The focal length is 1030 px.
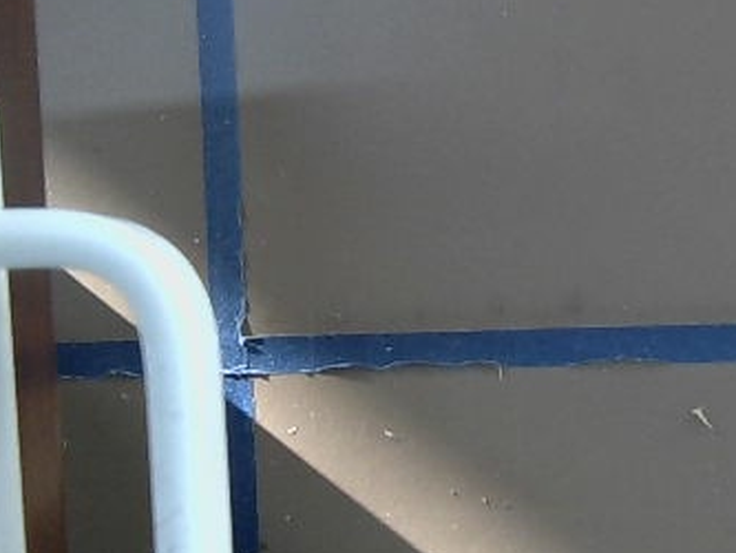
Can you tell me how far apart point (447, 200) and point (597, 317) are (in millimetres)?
49

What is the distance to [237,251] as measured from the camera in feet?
0.90

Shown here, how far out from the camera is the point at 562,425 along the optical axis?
26.1 cm

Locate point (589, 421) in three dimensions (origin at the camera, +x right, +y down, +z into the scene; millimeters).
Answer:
(57, 37, 260)

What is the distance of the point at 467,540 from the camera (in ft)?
0.87

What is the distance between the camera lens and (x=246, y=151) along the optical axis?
27.3 cm

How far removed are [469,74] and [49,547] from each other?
160 millimetres

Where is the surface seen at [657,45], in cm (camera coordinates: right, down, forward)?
(7.3, -5.8, 25.7)

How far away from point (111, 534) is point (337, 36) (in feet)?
0.48

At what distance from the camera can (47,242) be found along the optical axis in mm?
130

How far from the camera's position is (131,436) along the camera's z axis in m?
0.28

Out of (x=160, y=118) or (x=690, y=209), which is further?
(x=160, y=118)

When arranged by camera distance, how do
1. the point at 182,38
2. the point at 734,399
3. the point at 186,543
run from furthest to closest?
the point at 182,38
the point at 734,399
the point at 186,543

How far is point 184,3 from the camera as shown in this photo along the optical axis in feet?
0.90

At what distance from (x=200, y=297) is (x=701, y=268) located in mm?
161

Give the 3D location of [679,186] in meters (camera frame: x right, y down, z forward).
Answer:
(0.078, -0.023, 0.256)

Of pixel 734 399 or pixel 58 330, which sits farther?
pixel 58 330

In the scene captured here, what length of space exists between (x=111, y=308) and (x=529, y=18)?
133mm

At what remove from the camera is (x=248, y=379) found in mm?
273

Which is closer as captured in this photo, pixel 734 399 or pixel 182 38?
pixel 734 399

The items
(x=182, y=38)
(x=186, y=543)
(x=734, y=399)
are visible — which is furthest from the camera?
(x=182, y=38)

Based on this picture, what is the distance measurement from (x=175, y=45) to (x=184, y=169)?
3.3 cm

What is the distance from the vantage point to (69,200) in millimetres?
281
